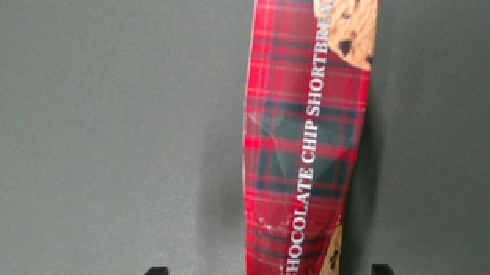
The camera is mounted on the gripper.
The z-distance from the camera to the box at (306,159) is 12 cm.
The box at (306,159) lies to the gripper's right.
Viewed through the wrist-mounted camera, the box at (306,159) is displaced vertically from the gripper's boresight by 6 cm up.
